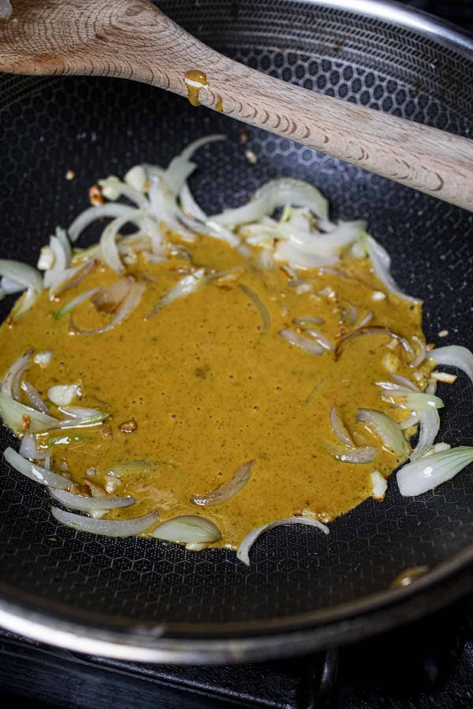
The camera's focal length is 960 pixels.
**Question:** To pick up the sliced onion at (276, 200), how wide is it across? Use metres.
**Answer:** 0.014m

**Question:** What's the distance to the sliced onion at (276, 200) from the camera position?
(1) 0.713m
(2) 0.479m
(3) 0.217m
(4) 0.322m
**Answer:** (2)

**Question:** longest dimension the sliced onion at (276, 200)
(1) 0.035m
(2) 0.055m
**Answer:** (2)

